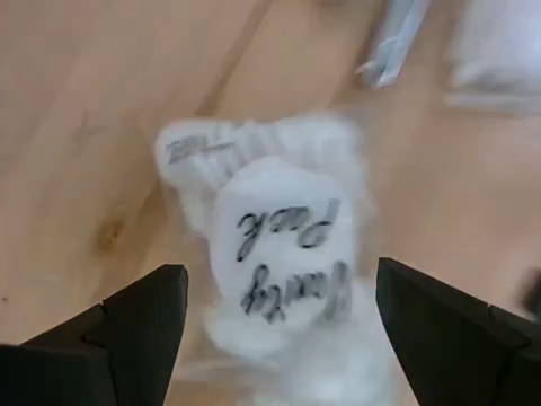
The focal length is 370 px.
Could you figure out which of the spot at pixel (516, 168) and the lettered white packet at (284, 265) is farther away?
spot at pixel (516, 168)
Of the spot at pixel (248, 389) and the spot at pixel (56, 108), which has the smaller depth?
spot at pixel (56, 108)
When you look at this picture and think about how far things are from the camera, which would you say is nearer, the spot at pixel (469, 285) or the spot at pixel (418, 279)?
spot at pixel (418, 279)
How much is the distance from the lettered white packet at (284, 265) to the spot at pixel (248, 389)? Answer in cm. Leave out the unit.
8.1
